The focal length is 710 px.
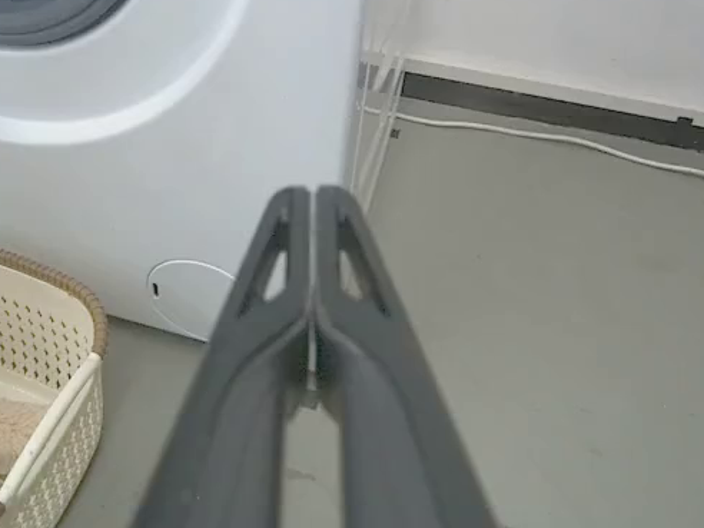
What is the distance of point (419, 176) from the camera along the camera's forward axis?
0.935 metres

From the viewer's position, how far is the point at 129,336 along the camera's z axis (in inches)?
27.73

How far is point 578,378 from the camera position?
0.741 m

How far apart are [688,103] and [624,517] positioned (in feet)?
1.895

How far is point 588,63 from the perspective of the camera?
950mm

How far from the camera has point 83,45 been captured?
1.592 ft

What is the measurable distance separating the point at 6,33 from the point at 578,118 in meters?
0.771

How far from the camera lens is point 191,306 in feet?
2.108

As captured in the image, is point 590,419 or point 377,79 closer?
point 377,79

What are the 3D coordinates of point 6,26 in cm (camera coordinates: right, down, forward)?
(-26.0, -17.7, 49.1)

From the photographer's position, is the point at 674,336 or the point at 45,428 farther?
the point at 674,336

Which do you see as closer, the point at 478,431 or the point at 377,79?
the point at 377,79

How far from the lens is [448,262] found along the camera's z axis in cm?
83.3

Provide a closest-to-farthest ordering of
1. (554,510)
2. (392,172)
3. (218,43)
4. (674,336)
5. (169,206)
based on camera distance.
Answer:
1. (218,43)
2. (169,206)
3. (554,510)
4. (674,336)
5. (392,172)

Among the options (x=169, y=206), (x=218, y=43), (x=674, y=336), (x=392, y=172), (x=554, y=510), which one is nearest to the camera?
(x=218, y=43)

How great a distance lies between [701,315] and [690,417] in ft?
0.463

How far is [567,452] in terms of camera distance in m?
0.683

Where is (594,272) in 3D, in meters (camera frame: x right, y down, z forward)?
(0.277, 0.007, 0.841)

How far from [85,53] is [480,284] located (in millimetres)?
501

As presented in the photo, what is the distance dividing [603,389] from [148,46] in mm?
543

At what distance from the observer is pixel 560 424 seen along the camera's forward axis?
703mm

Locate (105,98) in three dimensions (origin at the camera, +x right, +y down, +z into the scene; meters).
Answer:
(-0.188, -0.126, 0.511)

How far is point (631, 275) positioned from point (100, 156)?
610mm
